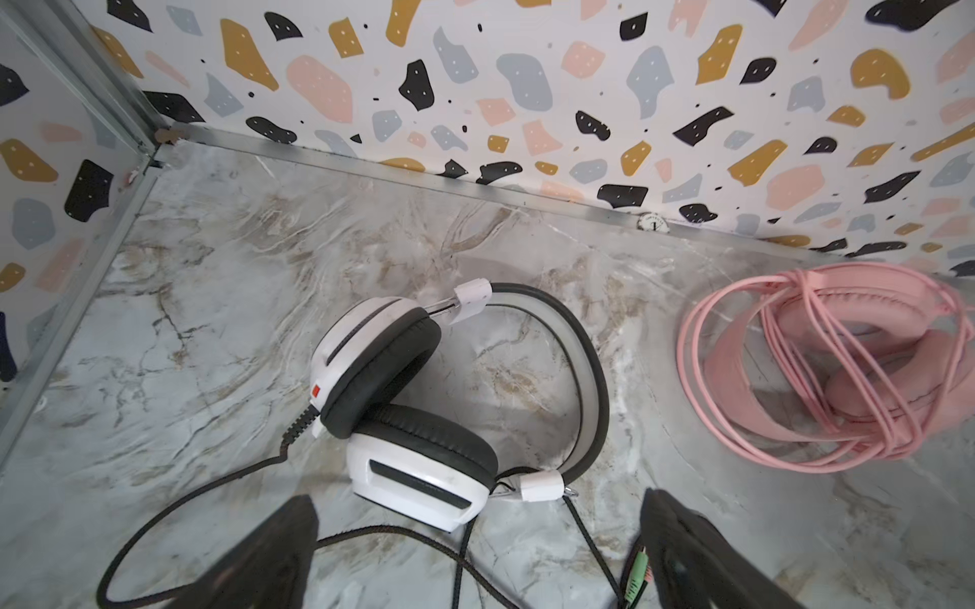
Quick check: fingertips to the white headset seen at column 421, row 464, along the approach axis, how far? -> It's 75 mm.
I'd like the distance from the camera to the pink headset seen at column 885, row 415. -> Around 281 mm.
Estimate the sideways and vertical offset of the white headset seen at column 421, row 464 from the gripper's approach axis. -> The gripper should go 31 mm to the left and 64 mm down.
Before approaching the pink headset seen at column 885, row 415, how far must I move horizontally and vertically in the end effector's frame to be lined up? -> To line the gripper up with the pink headset seen at column 885, row 415 in its own frame, it should move 337 mm to the right and 103 mm down.
